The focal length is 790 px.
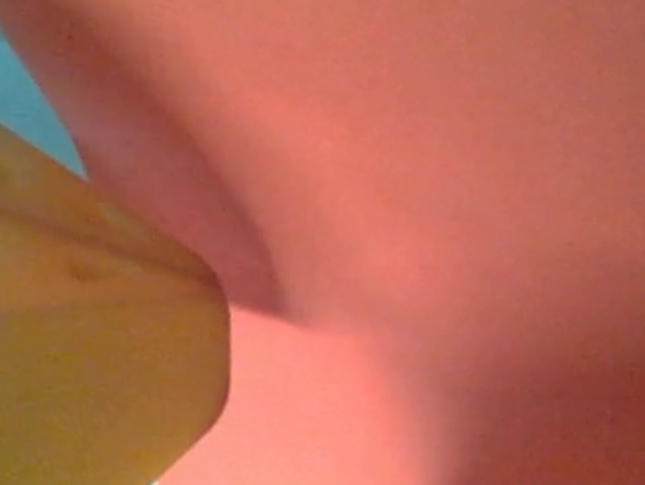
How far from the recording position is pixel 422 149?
7.5 centimetres

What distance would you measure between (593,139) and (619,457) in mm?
30

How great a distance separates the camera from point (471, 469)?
3.23 inches

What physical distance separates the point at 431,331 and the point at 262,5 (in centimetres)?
3.7

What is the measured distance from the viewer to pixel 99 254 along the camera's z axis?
0.237 feet

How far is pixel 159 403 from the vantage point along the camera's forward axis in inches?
2.91

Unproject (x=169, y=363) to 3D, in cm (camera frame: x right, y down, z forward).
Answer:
(-1.4, 1.1, 7.3)

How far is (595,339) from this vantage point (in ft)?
0.224

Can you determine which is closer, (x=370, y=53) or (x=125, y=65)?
(x=370, y=53)

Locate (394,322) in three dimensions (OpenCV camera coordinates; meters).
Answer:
(0.008, 0.009, 0.084)

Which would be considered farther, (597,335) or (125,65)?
(125,65)

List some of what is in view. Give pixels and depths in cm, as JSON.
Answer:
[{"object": "paper", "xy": [629, 107], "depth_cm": 6.1}]

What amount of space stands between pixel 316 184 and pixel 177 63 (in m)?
0.023

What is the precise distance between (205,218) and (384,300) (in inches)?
1.08

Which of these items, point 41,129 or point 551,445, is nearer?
point 551,445

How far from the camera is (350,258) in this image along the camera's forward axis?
0.280ft

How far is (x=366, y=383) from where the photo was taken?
0.292 feet

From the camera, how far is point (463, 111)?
0.234ft
